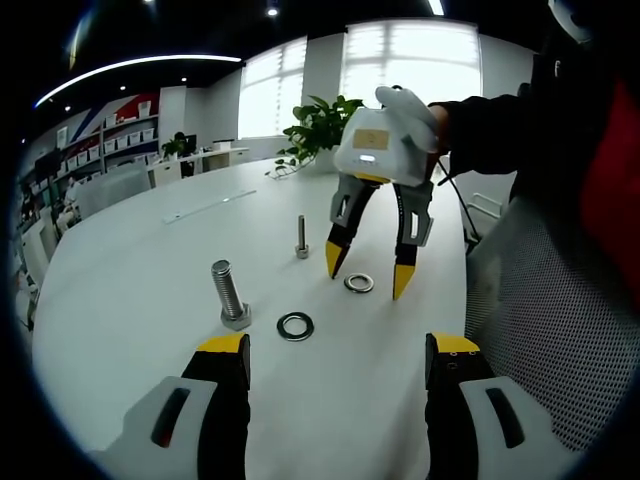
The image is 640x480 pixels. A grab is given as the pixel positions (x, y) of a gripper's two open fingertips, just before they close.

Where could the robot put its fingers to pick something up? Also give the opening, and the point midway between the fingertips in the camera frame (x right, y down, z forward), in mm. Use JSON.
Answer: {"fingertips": [[210, 290], [248, 295]], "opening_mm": 40, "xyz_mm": [-93, 44, 174]}

